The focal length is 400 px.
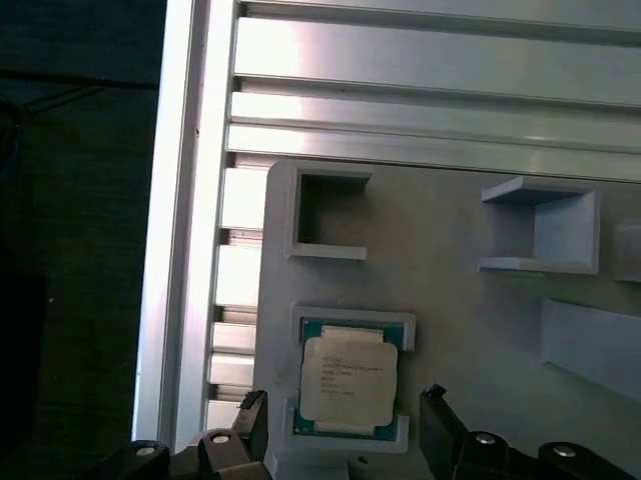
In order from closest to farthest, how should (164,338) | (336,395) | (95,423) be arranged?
(336,395) → (164,338) → (95,423)

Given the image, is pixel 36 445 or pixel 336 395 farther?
pixel 36 445

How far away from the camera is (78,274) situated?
3.327 ft

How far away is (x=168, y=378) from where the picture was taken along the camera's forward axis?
204 millimetres

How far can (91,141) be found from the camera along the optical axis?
3.359 feet

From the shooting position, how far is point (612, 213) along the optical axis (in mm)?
198

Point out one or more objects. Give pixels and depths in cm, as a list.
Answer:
- cpu [350, 375]: 18.0 cm

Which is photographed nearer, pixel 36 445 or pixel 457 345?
pixel 457 345

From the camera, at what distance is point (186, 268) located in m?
0.205

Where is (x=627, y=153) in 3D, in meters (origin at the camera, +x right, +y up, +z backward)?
(0.161, 0.048, -0.205)

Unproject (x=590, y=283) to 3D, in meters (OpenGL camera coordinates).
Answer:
(0.136, -0.019, -0.198)

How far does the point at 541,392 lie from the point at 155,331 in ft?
0.647

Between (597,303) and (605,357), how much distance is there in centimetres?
5.2

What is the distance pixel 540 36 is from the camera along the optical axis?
0.207 m

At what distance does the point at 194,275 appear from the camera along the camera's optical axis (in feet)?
0.669

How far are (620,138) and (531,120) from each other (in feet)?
0.155

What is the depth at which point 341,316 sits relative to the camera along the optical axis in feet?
0.607

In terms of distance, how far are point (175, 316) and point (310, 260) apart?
0.076m
